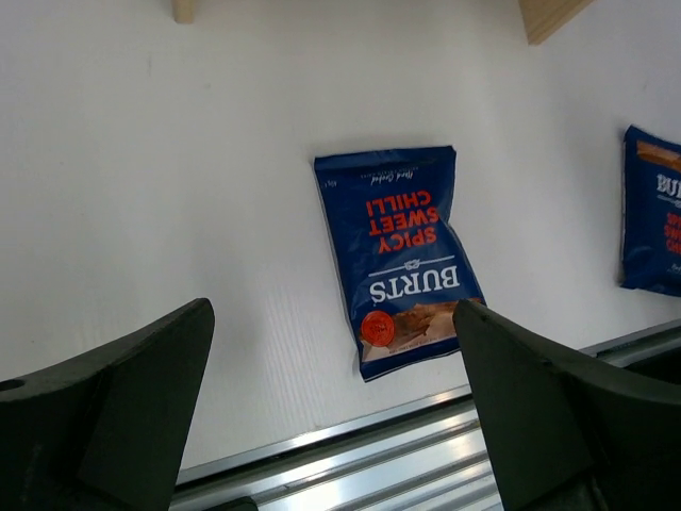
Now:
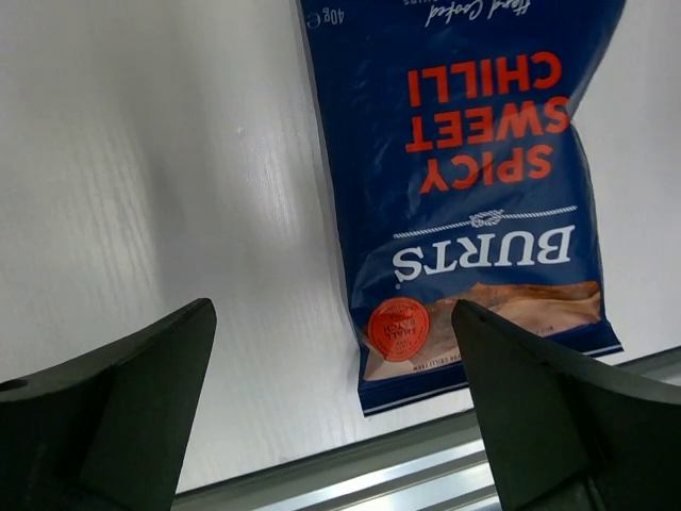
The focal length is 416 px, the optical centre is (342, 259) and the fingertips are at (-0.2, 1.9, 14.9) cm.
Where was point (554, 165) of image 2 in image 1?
[437, 236]
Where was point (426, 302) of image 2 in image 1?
[391, 314]
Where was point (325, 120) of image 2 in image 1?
[330, 225]
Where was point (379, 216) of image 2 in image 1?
[360, 267]
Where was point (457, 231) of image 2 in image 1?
[399, 272]
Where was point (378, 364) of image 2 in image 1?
[369, 350]
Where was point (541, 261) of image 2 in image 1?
[445, 286]
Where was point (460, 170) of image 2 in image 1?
[395, 241]
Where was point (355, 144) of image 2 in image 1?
[346, 234]
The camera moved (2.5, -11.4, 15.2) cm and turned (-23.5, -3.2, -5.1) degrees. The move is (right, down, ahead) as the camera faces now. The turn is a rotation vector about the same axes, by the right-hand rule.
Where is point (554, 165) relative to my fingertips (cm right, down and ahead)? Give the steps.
In image 1: (437, 236)
Lens distortion: small
Without the rotation = (437, 236) rotated by (23.5, 3.2, 5.1) degrees = (485, 60)
Parallax in y = 60 − 165 = -105 px
Pixels from centre = 60 − 259 = -199 px
Depth = (focal length × move down − pixels from centre × move ahead) ÷ parallax = (416 × (-11.4) − (-199) × 15.2) ÷ (-105) = (-4742.4 − (-3024.8)) ÷ (-105) = -1717.6 ÷ (-105) = 16.4 cm
Right of the camera = (x − centre x) × depth ÷ focal length = (554 − 342) × 16.4 ÷ 416 = 8.4 cm
Down from the camera = (y − centre y) × depth ÷ focal length = (165 − 259) × 16.4 ÷ 416 = -3.7 cm
From the fingertips = (right, down, depth) − fingertips = (8.4, -3.7, 16.4) − (-0.2, 1.9, 14.9) = (8.6, -5.6, 1.5) cm
Would the fingertips close on that exact spot? no
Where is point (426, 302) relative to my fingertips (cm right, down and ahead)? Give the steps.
In image 1: (391, 314)
Lens distortion: small
Without the rotation = (391, 314) rotated by (23.5, 3.2, 5.1) degrees = (419, 145)
Parallax in y = 145 − 302 = -157 px
Pixels from centre = 145 − 259 = -114 px
Depth = (focal length × move down − pixels from centre × move ahead) ÷ parallax = (416 × (-11.4) − (-114) × 15.2) ÷ (-157) = (-4742.4 − (-1732.8)) ÷ (-157) = -3009.6 ÷ (-157) = 19.2 cm
Right of the camera = (x − centre x) × depth ÷ focal length = (426 − 342) × 19.2 ÷ 416 = 3.9 cm
Down from the camera = (y − centre y) × depth ÷ focal length = (302 − 259) × 19.2 ÷ 416 = 2.0 cm
From the fingertips = (right, down, depth) − fingertips = (3.9, 2.0, 19.2) − (-0.2, 1.9, 14.9) = (4.1, 0.1, 4.3) cm
Would the fingertips close on that exact spot? no
